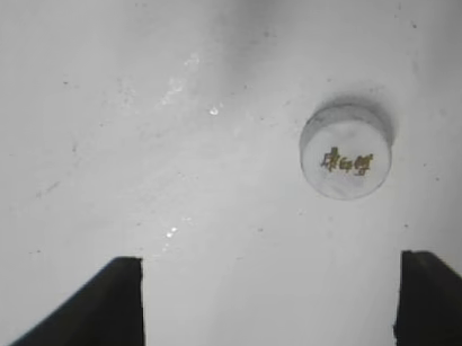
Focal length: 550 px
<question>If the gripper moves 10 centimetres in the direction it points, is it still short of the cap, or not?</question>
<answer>Nope</answer>
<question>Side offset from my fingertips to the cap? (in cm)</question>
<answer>For the cap: 2.4 centimetres right.</answer>
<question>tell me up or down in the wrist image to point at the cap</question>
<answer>Up from the camera's view.</answer>
